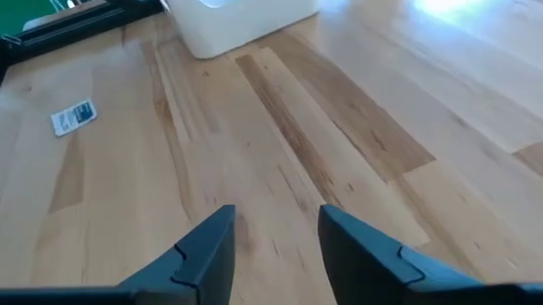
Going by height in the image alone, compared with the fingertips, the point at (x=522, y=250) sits lower.
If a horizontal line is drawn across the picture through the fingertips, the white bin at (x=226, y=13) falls above it.
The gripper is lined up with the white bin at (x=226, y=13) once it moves 39 millimeters left and 87 millimeters up.
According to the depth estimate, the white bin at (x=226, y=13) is 361 millimeters from the camera.
